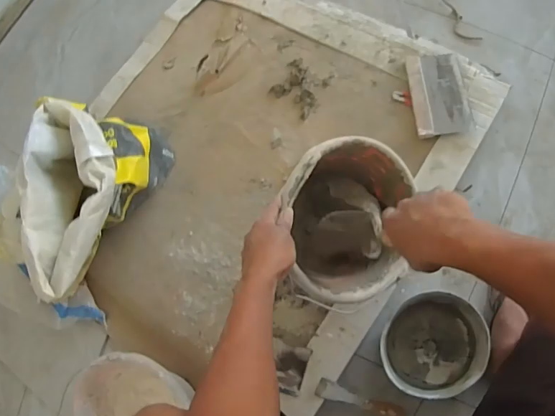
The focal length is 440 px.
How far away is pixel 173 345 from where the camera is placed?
829mm

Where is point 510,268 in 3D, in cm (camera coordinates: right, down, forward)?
(18.2, 4.8, 31.1)

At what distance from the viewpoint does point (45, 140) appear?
0.71m

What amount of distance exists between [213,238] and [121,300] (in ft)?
0.79

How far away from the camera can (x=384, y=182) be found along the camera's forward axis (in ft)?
2.35

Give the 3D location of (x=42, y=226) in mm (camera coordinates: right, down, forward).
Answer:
(-387, 27, 647)

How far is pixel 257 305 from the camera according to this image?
0.45 metres

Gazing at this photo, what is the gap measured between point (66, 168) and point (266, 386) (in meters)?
0.60

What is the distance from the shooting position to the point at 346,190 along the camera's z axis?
0.73 m

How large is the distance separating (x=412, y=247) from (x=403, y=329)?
40.5 centimetres

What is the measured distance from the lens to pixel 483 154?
821 millimetres

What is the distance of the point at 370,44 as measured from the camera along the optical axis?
91.5 centimetres

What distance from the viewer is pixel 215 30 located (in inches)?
39.68

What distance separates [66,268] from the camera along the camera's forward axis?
23.94 inches

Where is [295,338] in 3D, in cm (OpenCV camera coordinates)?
(2.8, 23.0, 75.6)
